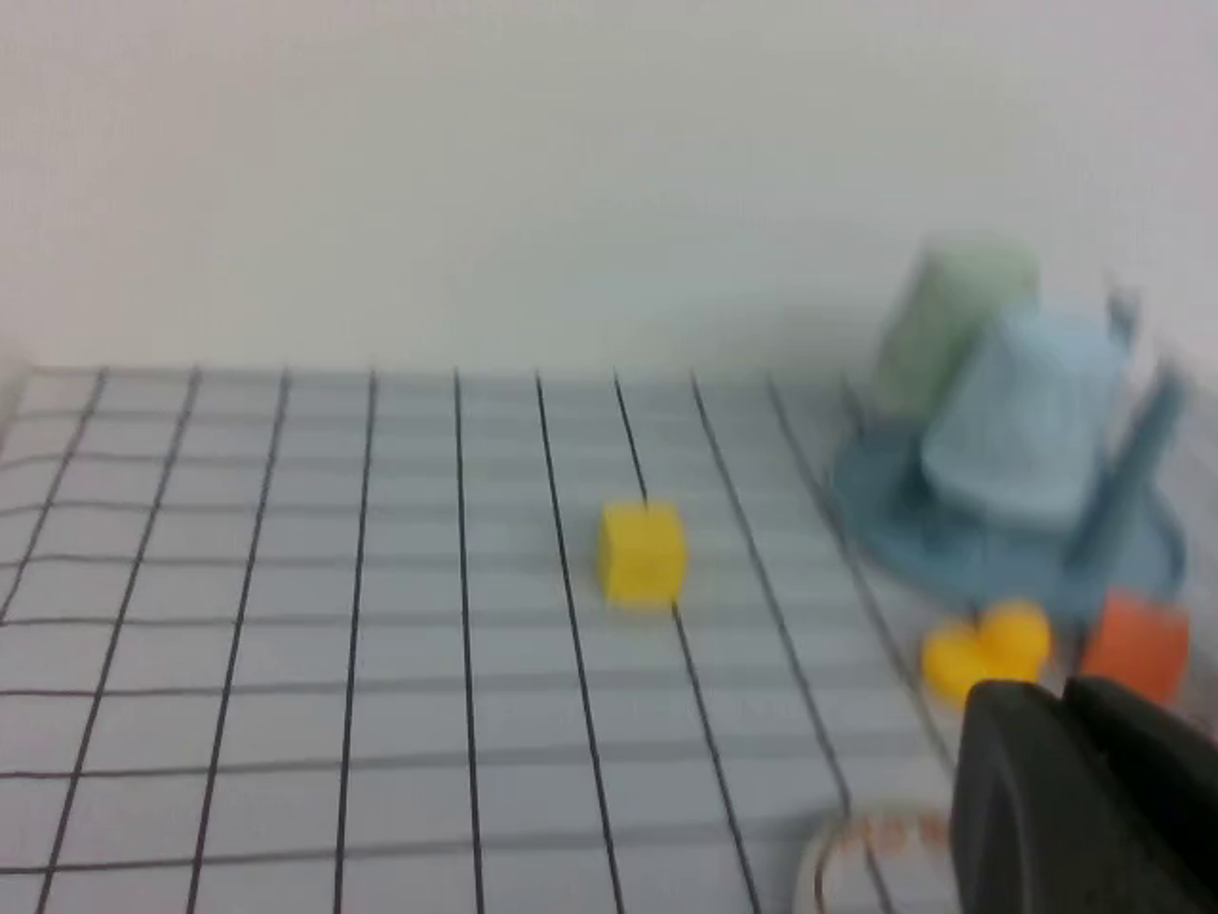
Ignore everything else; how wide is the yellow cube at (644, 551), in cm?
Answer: 4.1 centimetres
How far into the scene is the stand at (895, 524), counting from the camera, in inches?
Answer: 24.9 inches
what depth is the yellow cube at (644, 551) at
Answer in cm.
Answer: 52.7 centimetres
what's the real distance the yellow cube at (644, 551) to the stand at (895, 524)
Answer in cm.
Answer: 17.5 centimetres
